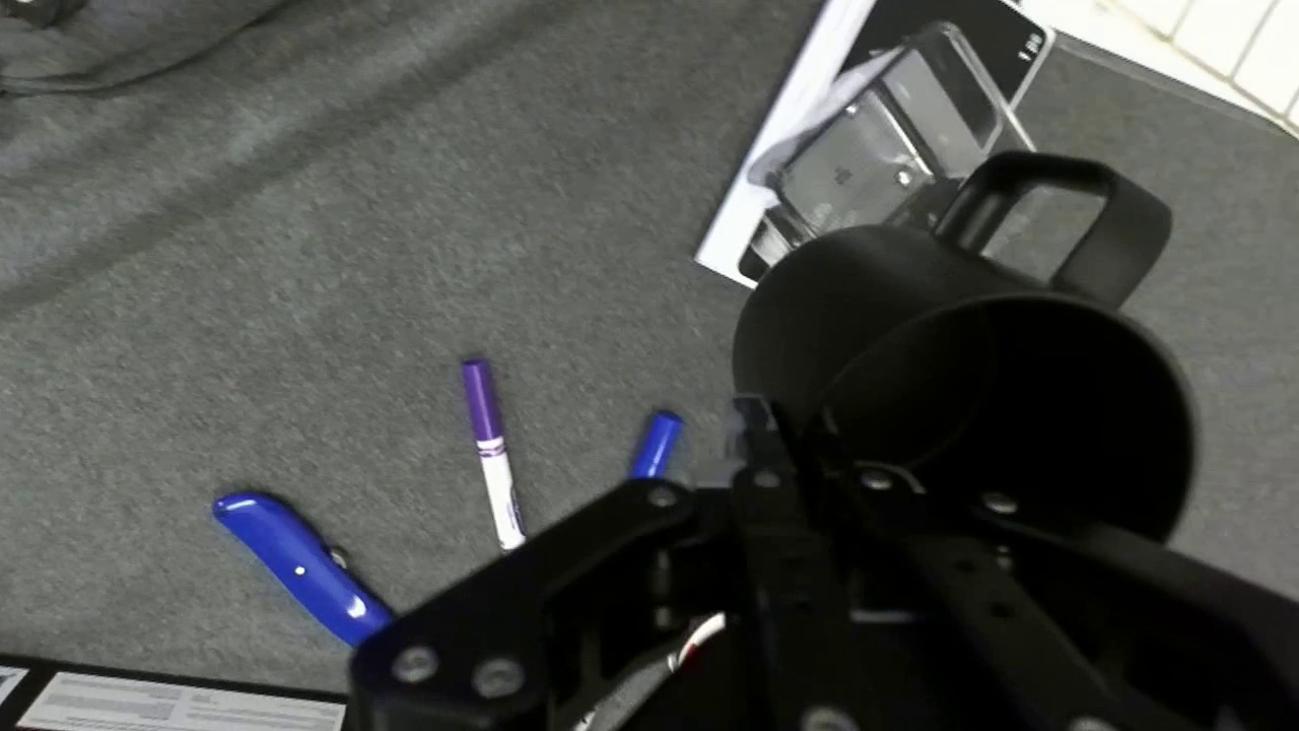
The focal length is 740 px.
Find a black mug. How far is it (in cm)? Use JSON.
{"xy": [985, 379], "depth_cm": 22.0}
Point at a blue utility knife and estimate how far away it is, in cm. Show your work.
Location: (259, 519)
Opposite edges: (281, 582), (322, 541)
Size in the image = √((322 - 281)² + (582 - 541)²) = 58 px
Actual size ≈ 3.3 cm
Distance = focal length × actual size / size in the image = 740 × 3.3 / 58 = 42.1 cm
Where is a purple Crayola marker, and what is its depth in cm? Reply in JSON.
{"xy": [475, 372], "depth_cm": 40.7}
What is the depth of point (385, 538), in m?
0.44
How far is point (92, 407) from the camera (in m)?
0.39
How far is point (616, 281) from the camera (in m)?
0.42
